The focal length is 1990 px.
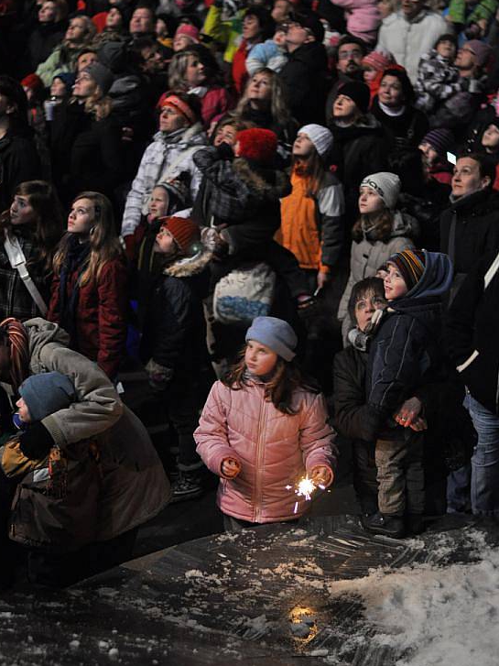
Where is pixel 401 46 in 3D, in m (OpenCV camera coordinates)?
(1.51, -2.86, 19.86)

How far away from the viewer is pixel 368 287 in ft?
35.9

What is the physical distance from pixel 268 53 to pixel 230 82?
3.43 feet

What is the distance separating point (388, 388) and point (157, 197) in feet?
15.3

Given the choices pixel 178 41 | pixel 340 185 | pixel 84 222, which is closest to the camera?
pixel 84 222

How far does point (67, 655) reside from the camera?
23.8 feet

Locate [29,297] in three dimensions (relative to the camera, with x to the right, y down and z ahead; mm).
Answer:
(-1414, -230, 12825)

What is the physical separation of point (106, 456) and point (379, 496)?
158 cm

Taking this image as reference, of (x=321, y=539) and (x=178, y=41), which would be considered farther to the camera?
(x=178, y=41)

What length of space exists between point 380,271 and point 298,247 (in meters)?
4.62

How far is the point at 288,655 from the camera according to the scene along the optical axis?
24.5ft

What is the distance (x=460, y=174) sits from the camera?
44.5 feet

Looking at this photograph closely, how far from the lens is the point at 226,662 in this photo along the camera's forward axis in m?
7.23

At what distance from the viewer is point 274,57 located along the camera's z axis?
19323 mm

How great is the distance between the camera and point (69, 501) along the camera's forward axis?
9.04 metres

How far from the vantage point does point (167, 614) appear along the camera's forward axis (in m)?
8.12

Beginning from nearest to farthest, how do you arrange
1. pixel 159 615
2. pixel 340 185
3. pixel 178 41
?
pixel 159 615 < pixel 340 185 < pixel 178 41

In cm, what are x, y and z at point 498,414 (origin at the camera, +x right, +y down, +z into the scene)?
(134, 44, 1071)

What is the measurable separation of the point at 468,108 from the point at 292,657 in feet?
36.0

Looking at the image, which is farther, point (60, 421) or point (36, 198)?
point (36, 198)

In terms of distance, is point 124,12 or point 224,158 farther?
point 124,12

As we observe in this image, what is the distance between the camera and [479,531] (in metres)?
9.44

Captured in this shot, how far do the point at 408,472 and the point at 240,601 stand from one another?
2214mm
